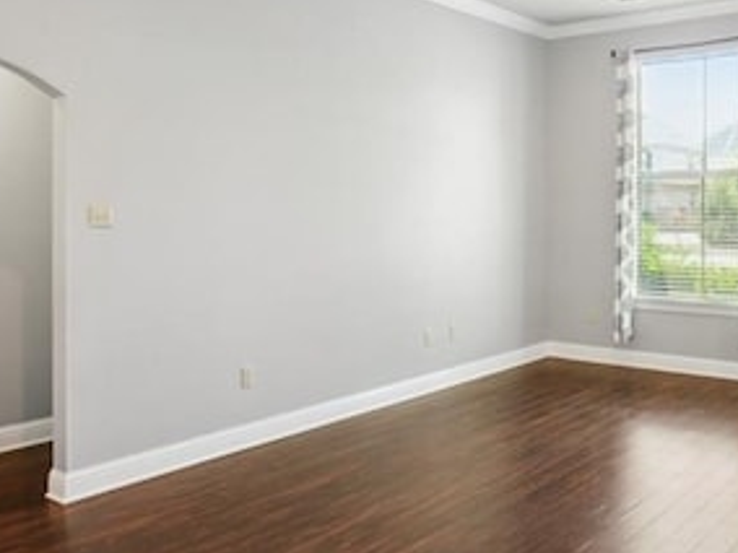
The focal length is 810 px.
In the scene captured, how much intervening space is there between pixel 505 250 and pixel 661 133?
1687 millimetres

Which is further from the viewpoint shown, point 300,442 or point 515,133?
point 515,133

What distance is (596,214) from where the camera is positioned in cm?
708

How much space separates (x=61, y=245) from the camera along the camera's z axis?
165 inches

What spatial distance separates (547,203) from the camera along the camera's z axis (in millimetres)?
7410

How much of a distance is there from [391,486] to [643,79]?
14.3ft

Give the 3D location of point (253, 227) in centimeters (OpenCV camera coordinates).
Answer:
(-66, -31, 498)

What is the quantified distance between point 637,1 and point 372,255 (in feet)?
9.89

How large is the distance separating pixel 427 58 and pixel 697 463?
347 cm

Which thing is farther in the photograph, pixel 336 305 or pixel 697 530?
pixel 336 305

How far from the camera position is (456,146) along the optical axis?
641cm

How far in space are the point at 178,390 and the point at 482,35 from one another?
149 inches

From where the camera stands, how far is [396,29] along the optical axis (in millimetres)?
5820

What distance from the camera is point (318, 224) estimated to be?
537cm

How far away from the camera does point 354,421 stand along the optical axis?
5.49 meters

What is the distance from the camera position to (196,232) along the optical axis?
4.68 m

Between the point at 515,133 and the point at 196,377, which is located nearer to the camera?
the point at 196,377

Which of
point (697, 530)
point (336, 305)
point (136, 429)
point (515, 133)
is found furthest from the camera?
point (515, 133)

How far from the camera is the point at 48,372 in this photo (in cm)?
544

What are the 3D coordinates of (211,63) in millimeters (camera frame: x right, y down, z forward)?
(-873, -1220, 4676)

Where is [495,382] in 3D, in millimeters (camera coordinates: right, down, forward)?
(1028, 835, 6525)

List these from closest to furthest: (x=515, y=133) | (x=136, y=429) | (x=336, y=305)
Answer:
(x=136, y=429) → (x=336, y=305) → (x=515, y=133)

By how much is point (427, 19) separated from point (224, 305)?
9.03 feet
